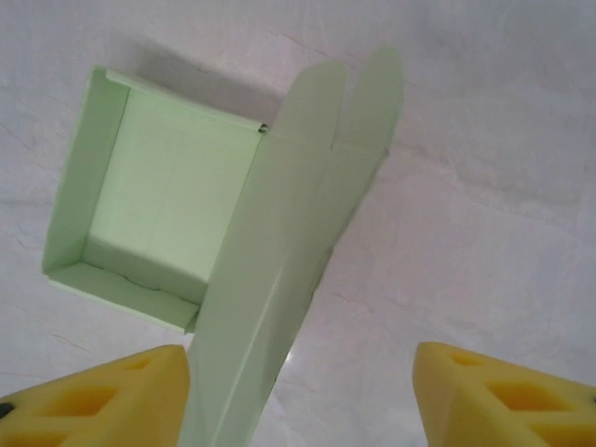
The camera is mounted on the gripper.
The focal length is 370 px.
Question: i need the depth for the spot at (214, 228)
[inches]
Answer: Maybe 10.8 in.

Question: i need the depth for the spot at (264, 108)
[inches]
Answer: Maybe 10.3 in.

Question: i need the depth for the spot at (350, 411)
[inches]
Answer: Maybe 11.8 in.

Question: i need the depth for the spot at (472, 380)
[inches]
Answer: Maybe 2.7 in.

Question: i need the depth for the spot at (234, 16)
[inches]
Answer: Maybe 9.9 in.

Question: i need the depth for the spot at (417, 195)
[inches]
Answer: Maybe 10.6 in.

